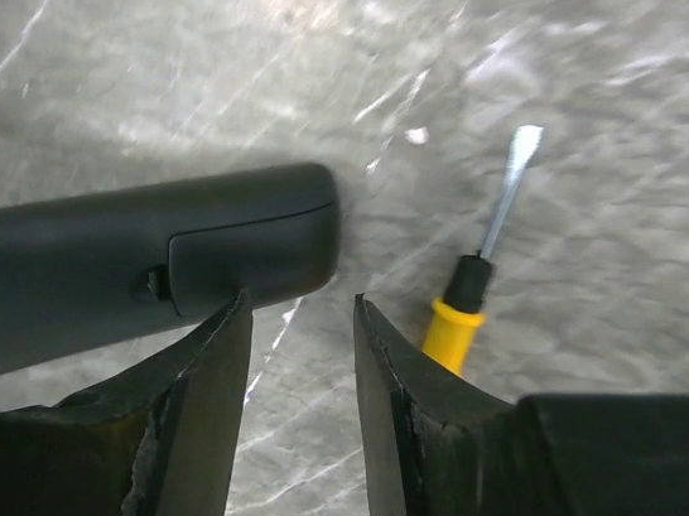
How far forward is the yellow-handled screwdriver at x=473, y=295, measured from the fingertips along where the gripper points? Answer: Ignoring sideways offset, the yellow-handled screwdriver at x=473, y=295 is ahead of the fingertips along the gripper's axis by 1.9 centimetres.
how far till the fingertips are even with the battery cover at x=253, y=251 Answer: For the fingertips to be even with the battery cover at x=253, y=251, the arm must advance 1.5 centimetres.
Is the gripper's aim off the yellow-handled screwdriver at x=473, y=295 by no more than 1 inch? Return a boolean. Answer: False
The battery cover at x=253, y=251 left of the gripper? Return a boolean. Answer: True
